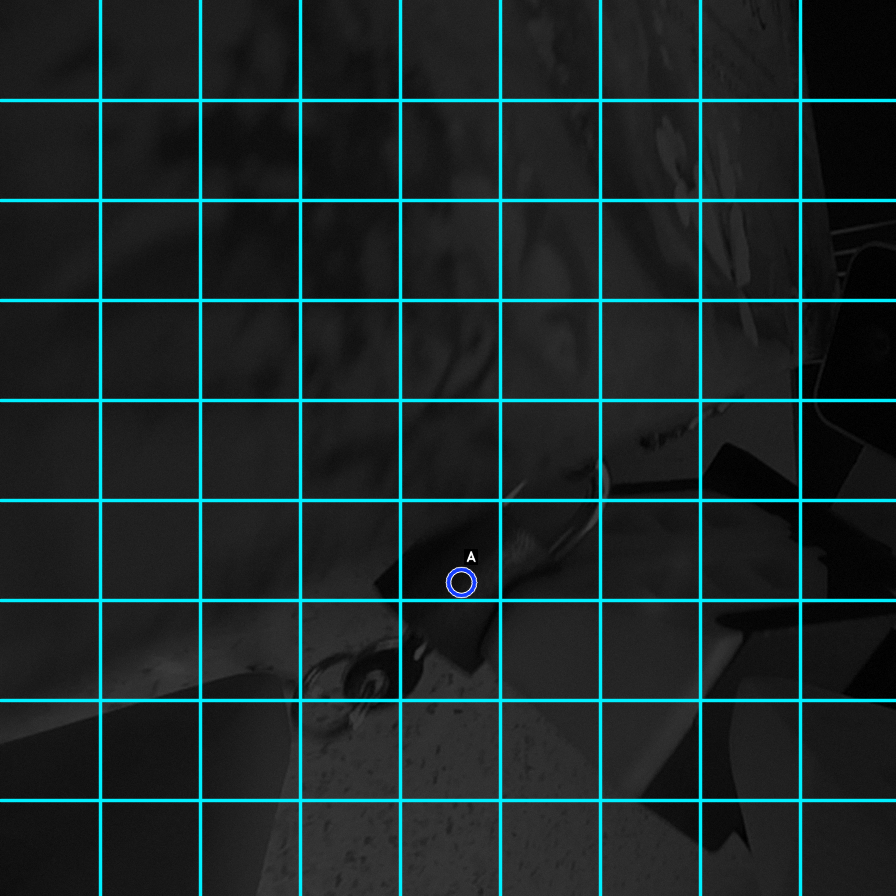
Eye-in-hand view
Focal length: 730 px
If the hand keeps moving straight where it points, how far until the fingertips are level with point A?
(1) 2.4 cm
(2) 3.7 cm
(1)
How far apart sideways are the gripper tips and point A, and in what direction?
Left by 0.7 cm
